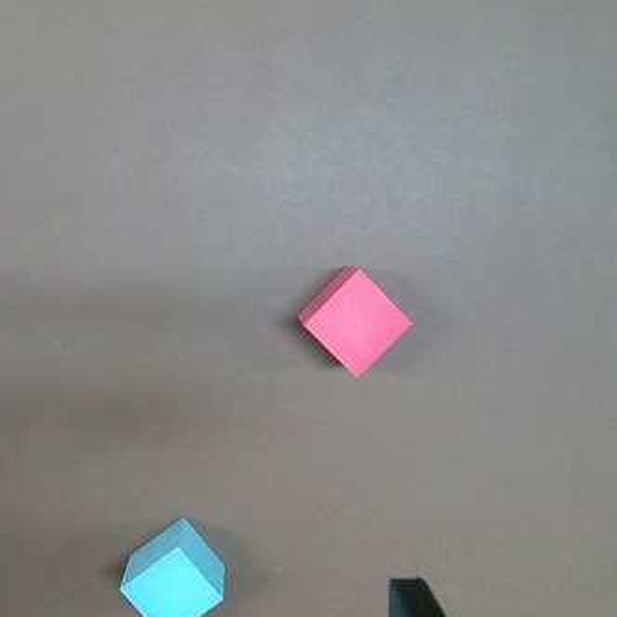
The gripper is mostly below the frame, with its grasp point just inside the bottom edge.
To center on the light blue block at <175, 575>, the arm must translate left.
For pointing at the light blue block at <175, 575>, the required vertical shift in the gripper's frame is down.
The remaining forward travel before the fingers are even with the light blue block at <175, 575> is 389mm.
